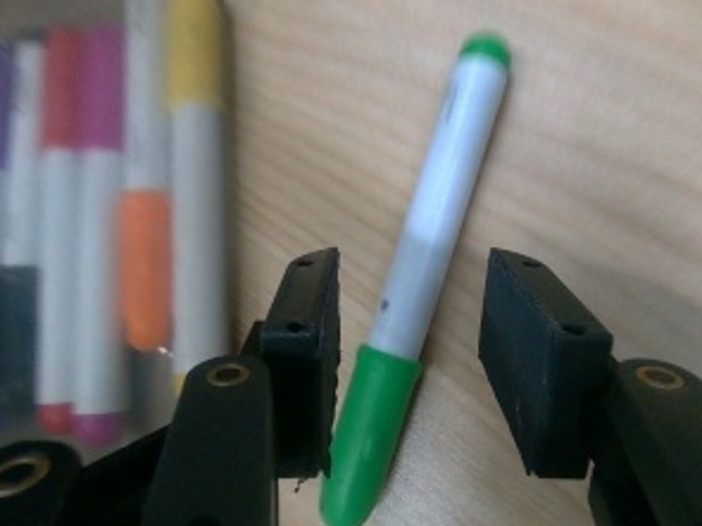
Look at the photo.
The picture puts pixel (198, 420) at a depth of 0.06 meters.
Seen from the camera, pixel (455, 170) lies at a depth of 0.13 meters.
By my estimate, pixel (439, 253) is 0.13 meters from the camera.
